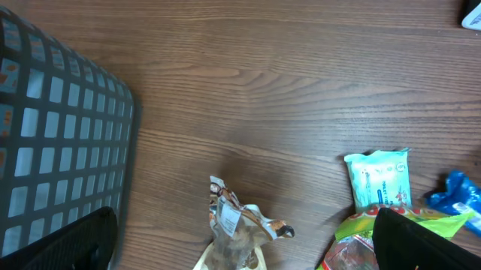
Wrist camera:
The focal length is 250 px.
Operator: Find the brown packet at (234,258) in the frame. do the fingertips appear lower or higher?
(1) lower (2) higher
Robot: (2)
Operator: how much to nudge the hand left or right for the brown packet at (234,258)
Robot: left: 8 millimeters
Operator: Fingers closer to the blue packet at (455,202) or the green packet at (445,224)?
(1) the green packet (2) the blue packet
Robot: (1)
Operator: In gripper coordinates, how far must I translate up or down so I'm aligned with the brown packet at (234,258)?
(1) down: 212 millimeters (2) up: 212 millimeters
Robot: (1)
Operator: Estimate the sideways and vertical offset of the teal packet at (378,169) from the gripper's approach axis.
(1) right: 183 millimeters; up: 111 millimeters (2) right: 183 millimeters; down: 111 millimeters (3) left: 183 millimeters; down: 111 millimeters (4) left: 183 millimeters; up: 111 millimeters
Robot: (2)
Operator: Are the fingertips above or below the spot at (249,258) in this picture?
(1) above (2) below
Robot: (1)
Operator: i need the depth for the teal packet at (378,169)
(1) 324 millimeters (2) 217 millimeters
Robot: (1)
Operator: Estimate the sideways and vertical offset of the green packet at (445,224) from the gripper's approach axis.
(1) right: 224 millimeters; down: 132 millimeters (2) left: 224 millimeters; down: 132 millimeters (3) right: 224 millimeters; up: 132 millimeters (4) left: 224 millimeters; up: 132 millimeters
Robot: (1)
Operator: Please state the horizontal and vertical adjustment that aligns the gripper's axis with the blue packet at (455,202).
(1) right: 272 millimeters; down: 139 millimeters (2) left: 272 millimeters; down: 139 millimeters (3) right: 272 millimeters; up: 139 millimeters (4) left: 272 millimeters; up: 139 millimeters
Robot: (1)
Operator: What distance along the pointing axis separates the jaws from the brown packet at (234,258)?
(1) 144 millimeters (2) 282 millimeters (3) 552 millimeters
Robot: (1)
